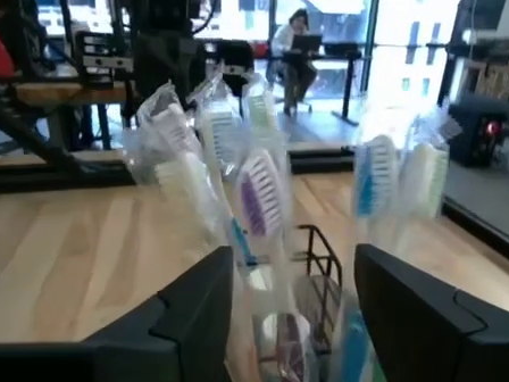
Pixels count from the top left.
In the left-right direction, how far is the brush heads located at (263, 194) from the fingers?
Left 1.2 cm.
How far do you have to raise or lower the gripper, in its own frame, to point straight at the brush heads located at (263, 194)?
Up 1.2 cm.
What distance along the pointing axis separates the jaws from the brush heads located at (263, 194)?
Roughly 2.5 cm.
